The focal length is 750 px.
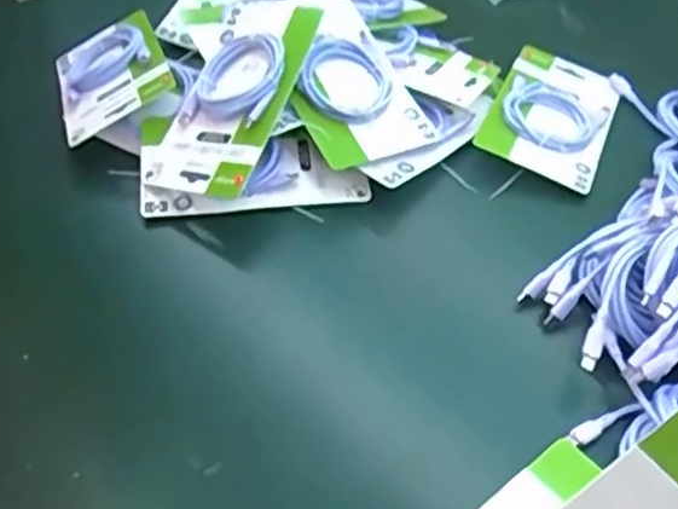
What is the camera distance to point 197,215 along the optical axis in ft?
1.896

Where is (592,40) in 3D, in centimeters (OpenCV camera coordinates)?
(26.4, -22.3, 77.3)

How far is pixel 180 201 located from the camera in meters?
0.570

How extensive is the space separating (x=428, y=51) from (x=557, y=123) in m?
0.131

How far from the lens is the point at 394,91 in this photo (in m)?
0.599

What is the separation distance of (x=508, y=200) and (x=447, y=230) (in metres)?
0.058

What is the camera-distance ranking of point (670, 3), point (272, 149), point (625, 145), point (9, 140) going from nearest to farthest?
point (272, 149)
point (625, 145)
point (670, 3)
point (9, 140)

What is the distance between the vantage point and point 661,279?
454 mm

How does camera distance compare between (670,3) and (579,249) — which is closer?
(579,249)

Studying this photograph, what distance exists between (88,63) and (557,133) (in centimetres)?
41.5

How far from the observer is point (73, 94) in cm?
64.4

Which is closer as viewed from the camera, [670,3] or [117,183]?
[117,183]

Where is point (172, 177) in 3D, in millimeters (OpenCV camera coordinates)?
(-129, -60, 574)

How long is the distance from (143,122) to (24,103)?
1.797ft

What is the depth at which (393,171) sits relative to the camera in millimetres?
579

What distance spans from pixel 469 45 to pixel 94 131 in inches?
14.90

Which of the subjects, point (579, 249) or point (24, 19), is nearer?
point (579, 249)

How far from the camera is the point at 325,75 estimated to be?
1.962ft

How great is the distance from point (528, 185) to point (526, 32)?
245mm

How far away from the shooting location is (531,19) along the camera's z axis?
2.542ft

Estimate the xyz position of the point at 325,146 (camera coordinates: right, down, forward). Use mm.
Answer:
(-10, -84, 578)

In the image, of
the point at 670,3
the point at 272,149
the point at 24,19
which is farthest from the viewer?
the point at 24,19

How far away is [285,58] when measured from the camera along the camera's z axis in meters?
0.562
